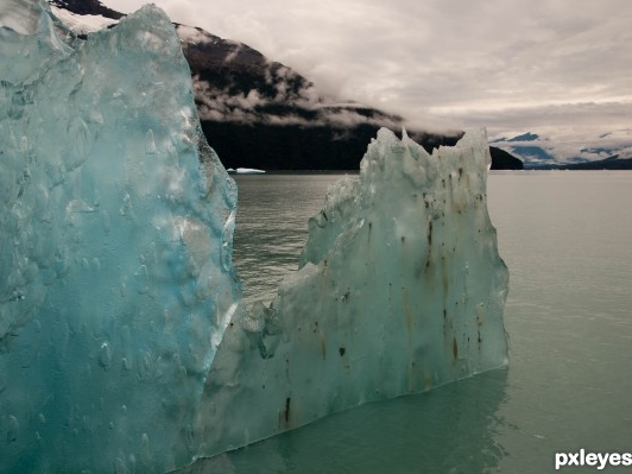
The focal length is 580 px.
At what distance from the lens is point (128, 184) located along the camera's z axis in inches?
207

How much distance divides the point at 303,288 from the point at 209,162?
1.68 m

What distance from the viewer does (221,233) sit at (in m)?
5.57

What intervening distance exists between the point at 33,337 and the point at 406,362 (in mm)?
4272

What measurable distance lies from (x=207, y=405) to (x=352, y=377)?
1.88m

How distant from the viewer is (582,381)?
7611 mm

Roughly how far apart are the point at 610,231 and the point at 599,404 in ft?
71.4

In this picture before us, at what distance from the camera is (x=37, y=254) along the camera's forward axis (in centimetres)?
496

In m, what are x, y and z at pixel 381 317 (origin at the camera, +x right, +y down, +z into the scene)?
(0.80, 0.98, 6.99)

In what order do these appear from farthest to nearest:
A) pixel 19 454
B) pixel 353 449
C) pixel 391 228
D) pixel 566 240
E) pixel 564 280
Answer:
pixel 566 240, pixel 564 280, pixel 391 228, pixel 353 449, pixel 19 454

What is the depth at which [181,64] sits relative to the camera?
5.50 metres

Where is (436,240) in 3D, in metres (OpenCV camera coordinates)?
(1.56, 0.05, 7.45)

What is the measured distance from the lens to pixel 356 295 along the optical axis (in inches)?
267

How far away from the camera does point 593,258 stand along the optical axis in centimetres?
1815

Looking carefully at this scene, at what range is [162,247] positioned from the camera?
17.4 ft

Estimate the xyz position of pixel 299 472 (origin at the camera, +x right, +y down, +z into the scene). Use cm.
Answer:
(-15, 224, 554)

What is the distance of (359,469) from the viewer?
5.60 m

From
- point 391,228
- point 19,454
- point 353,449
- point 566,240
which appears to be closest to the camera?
point 19,454

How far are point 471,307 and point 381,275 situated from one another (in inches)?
61.2

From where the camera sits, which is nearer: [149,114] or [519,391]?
[149,114]

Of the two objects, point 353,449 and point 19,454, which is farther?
point 353,449

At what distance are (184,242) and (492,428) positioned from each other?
3960 mm

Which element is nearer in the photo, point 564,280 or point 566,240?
point 564,280
